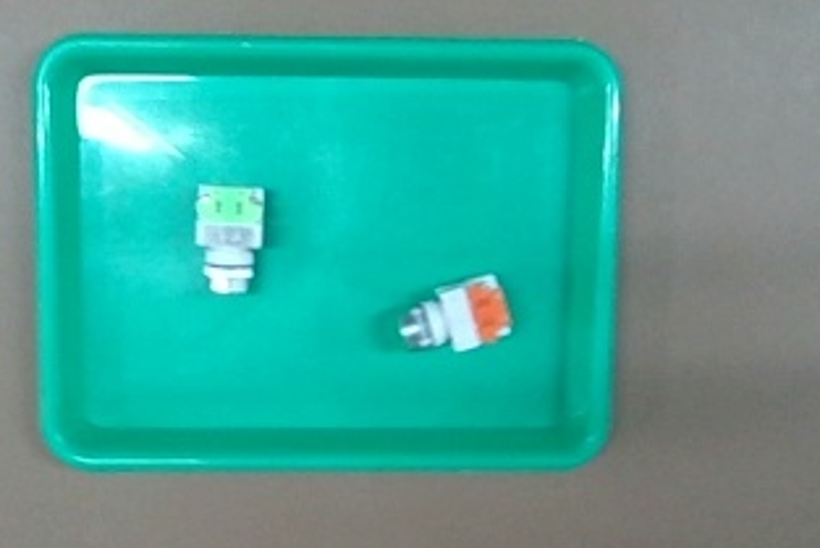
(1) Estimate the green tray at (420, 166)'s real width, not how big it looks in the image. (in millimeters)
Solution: I'd say 337 millimeters.
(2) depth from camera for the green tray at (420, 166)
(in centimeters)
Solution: 61.2 centimeters.
